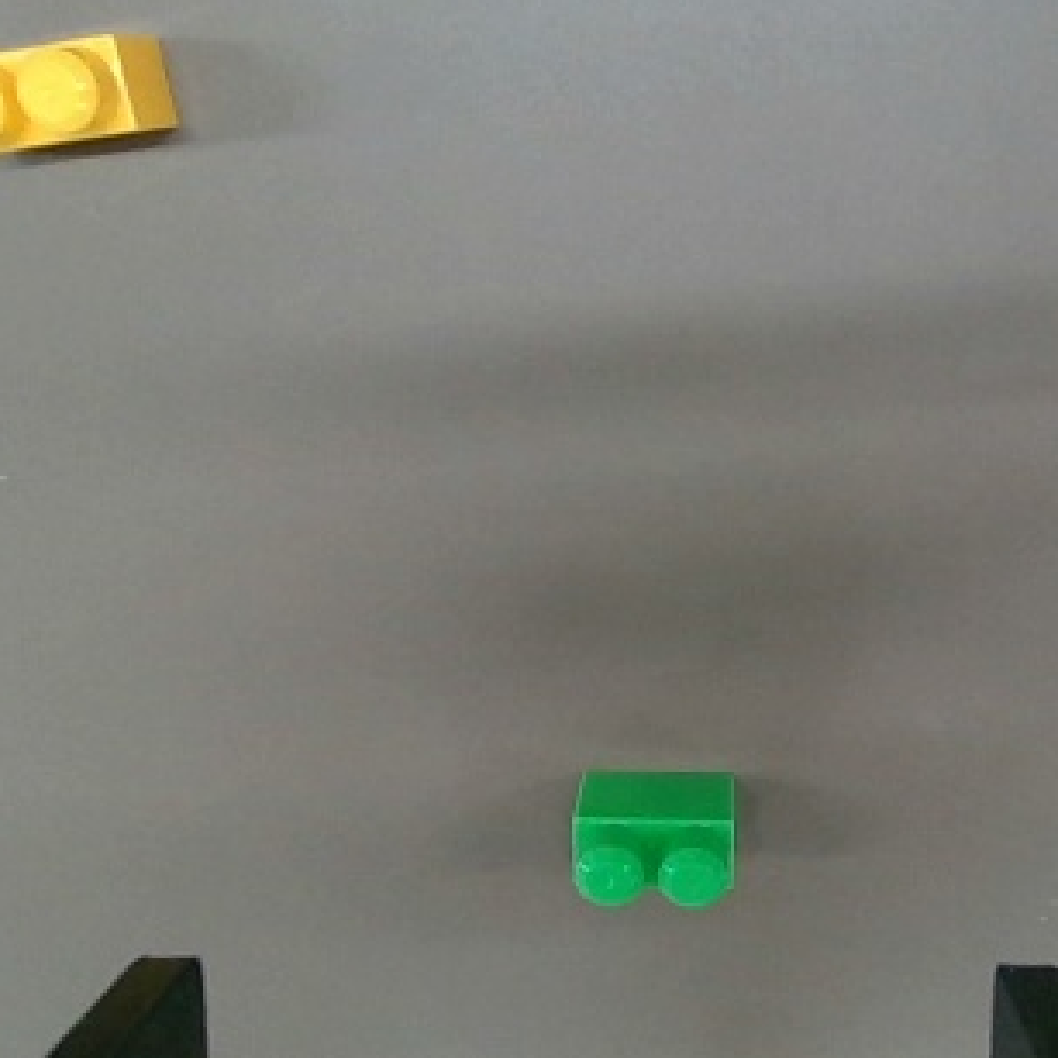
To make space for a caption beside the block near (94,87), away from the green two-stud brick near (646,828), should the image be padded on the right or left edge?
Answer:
left
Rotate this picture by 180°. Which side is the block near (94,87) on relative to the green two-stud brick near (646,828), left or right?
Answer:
right
